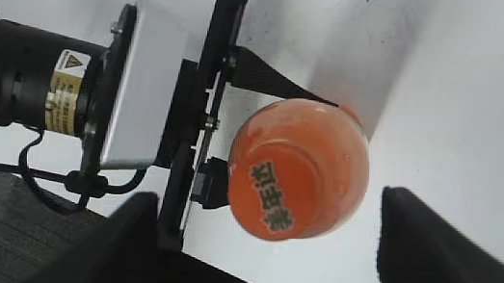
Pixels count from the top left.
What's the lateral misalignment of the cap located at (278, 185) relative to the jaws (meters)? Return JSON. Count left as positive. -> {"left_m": -0.003}
